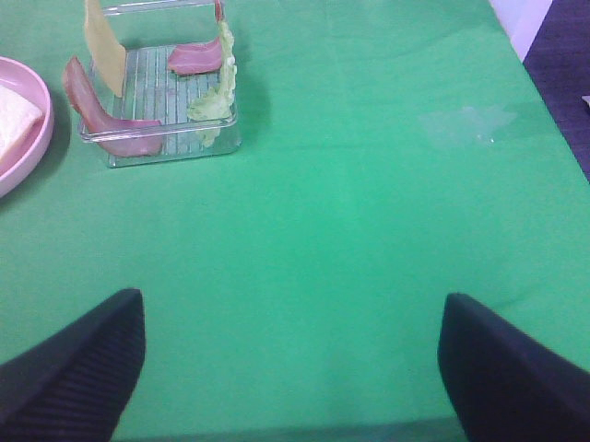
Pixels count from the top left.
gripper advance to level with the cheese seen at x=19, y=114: 33.2 centimetres.
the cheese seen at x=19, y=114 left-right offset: Left: 24.5 centimetres.
